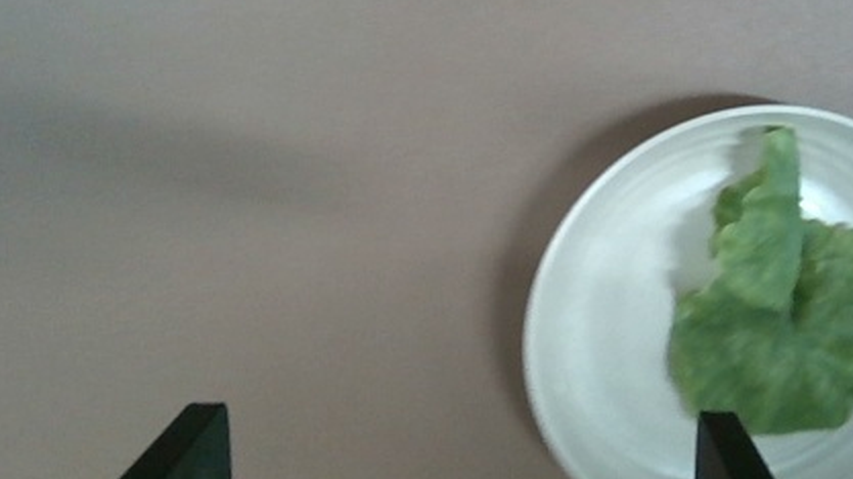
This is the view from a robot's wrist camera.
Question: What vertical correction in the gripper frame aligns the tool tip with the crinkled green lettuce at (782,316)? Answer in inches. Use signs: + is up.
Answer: -1.1

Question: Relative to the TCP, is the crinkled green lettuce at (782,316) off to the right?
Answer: yes

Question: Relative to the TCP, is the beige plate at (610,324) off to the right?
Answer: yes

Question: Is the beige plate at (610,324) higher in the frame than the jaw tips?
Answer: yes

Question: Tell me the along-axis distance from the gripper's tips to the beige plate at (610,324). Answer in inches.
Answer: 7.3

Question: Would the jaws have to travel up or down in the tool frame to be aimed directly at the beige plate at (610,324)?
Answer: down

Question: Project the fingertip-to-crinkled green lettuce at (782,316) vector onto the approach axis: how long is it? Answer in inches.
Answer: 7.1

